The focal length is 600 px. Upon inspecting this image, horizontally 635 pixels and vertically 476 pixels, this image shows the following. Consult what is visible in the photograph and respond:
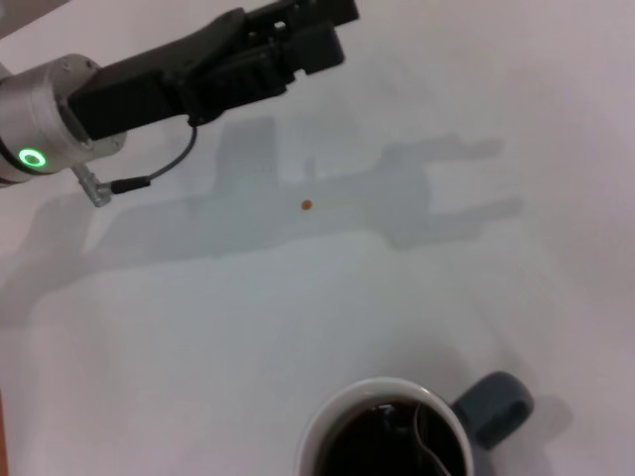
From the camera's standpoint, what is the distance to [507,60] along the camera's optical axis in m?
0.459

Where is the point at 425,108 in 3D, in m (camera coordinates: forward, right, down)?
(0.459, 0.077, -0.100)

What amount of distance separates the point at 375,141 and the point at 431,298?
5.52 inches

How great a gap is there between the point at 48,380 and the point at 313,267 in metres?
0.206

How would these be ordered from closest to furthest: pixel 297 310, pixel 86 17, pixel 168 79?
pixel 168 79, pixel 297 310, pixel 86 17

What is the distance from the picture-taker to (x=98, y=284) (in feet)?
1.515

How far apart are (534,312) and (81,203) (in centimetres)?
37.2

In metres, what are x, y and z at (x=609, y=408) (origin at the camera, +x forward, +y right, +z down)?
(0.316, 0.149, 0.088)

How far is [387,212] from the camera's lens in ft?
1.368

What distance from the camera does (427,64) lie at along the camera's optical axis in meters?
0.482

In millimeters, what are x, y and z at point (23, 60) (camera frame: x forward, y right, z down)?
(653, -324, -192)

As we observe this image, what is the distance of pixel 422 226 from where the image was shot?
1.324ft

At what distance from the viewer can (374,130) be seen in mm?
461

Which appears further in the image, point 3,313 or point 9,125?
point 3,313

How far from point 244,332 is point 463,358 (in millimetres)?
144

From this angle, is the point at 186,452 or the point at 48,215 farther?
the point at 48,215

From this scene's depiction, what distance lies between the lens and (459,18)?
499mm

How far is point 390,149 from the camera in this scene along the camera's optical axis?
1.466 ft

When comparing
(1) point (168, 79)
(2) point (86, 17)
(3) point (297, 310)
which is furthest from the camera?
(2) point (86, 17)

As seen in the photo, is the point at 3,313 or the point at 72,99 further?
the point at 3,313

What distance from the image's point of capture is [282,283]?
413 millimetres

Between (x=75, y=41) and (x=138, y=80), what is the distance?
41.9cm

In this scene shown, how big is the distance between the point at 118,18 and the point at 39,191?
22.3 cm
